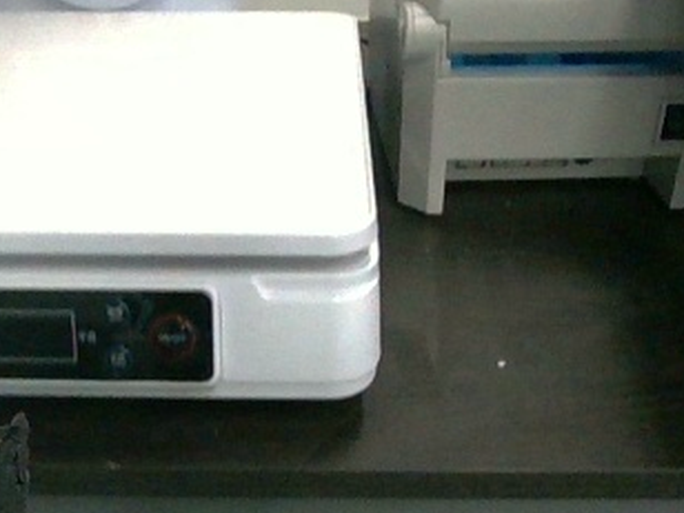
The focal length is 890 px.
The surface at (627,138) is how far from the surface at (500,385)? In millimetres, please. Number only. 187
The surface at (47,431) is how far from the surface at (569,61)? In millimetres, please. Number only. 322
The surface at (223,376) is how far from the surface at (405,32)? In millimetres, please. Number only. 217
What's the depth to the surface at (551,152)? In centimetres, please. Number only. 50.5
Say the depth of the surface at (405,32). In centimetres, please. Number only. 46.2
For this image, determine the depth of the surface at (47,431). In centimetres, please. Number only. 35.3
